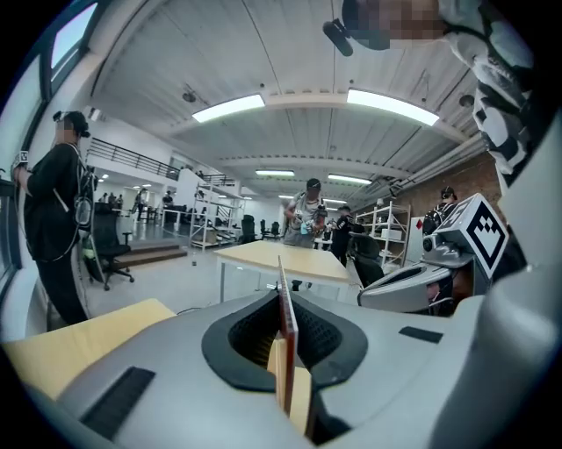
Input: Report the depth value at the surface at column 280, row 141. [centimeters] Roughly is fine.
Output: 264 cm.
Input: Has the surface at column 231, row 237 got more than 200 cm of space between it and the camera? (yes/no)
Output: Yes.
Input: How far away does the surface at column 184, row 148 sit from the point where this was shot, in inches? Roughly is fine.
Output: 105 in.
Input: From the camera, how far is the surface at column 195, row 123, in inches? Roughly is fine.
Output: 74 in.
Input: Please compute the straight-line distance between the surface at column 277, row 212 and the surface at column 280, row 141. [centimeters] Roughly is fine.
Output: 305 cm.
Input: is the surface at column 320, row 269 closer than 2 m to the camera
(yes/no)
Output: Yes.
